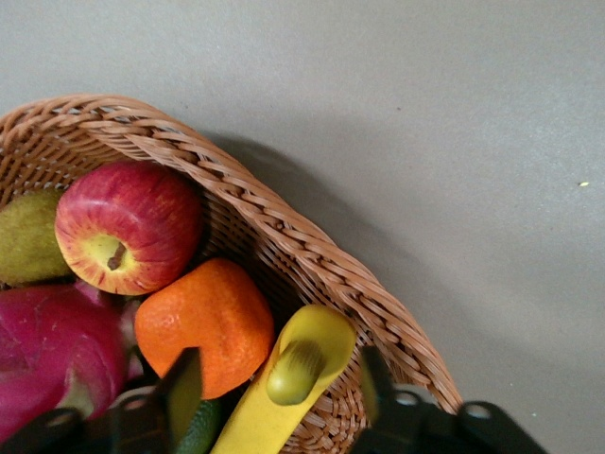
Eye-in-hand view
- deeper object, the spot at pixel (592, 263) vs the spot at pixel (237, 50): The spot at pixel (237, 50).
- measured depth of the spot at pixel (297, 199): 22.2 cm.
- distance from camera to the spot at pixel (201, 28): 21.6 cm.
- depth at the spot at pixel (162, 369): 18.3 cm.
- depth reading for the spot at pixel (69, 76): 24.9 cm.
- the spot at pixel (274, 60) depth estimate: 20.8 cm.
